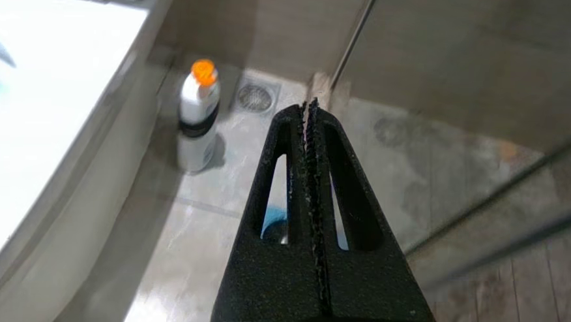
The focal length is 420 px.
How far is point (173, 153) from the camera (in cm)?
84.9
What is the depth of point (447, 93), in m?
0.909
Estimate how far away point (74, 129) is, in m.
0.387
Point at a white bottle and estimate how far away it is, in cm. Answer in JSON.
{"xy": [200, 88], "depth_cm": 62.9}
